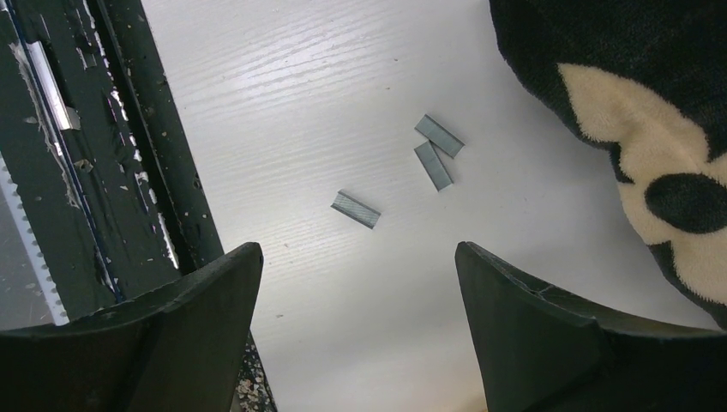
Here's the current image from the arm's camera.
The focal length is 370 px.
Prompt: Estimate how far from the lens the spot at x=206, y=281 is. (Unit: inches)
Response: Close to 3.9 in.

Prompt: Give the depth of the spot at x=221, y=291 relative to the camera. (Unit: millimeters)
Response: That's 105 mm.

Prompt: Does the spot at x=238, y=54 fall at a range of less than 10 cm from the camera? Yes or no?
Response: no

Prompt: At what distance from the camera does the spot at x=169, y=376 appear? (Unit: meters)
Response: Close to 0.077 m.

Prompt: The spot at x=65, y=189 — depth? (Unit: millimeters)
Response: I'd estimate 300 mm.

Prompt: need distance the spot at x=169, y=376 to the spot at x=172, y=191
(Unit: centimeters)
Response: That's roughly 25.7 cm.

